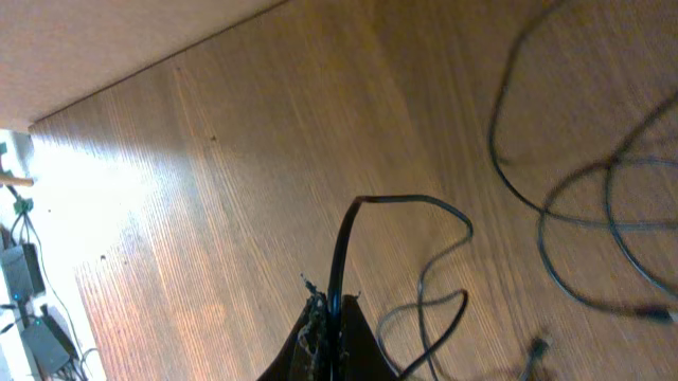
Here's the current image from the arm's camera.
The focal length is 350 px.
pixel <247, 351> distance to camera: 0.33 m
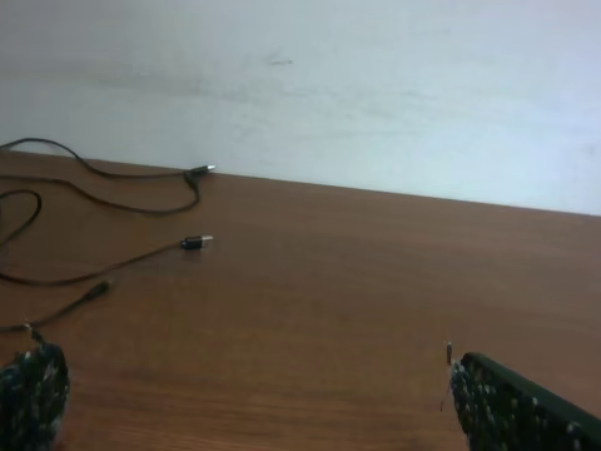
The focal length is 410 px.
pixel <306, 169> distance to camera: 0.62 m
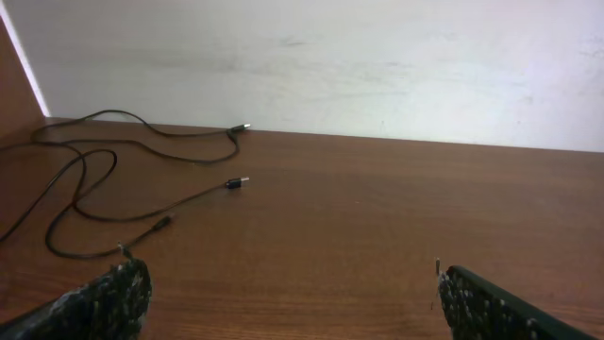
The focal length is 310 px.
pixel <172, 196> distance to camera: 0.42 m
